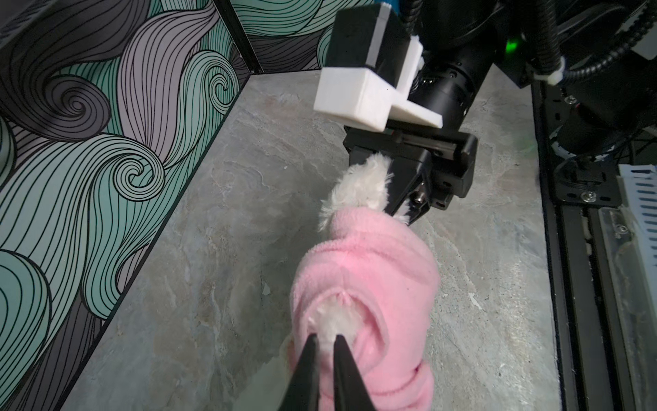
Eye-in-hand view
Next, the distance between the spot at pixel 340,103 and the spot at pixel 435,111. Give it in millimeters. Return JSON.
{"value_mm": 100}
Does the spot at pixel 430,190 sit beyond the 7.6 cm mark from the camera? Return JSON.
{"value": true}
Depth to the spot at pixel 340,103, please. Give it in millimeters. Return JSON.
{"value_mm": 111}
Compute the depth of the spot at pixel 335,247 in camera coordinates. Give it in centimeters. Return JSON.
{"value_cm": 12.9}
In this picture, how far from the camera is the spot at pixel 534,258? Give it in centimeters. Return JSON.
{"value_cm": 31.7}
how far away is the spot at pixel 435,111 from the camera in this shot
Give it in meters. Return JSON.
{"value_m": 0.173}
